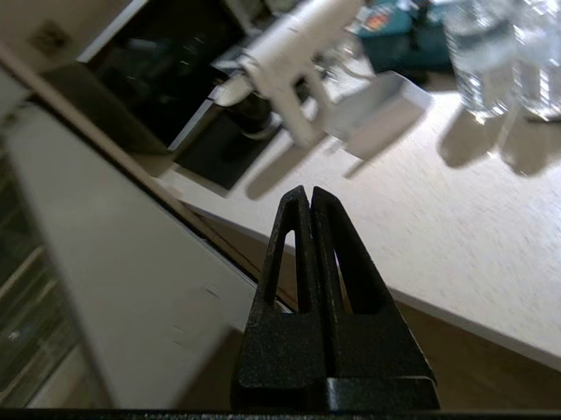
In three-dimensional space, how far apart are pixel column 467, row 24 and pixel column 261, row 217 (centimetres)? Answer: 40.9 centimeters
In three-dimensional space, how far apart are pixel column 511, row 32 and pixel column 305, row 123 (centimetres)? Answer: 33.9 centimeters
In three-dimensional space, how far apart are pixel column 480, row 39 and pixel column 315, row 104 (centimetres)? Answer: 32.3 centimeters
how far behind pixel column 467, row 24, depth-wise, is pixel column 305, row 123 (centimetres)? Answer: 23.0 centimeters
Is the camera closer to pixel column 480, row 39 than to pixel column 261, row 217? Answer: yes
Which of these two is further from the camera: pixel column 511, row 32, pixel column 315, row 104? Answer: pixel column 315, row 104
